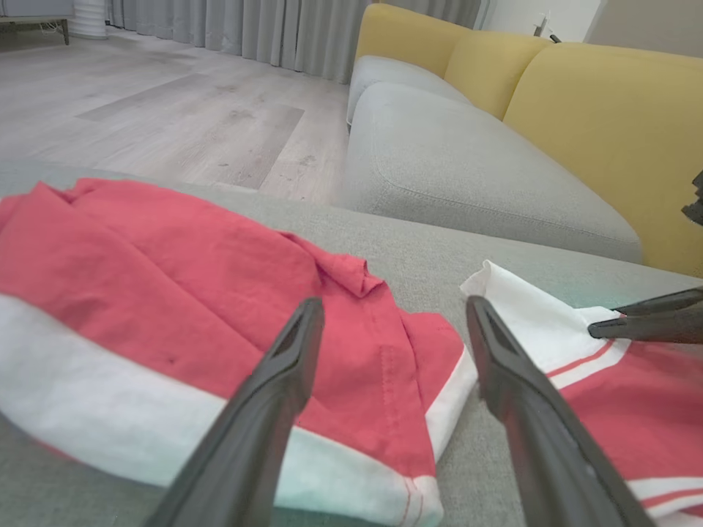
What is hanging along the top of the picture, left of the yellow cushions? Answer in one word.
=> Curtain
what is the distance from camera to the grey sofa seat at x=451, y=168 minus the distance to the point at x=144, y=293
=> 47.6 cm
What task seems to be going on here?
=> Red and white fabric items on a grey surface seem to be being handled, perhaps to fold or tidy them.
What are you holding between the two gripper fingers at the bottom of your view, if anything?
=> The two fingers at the bottom of my view are open and don't appear to be holding anything.
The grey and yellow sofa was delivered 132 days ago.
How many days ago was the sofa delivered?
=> The sofa was delivered 132 days ago.
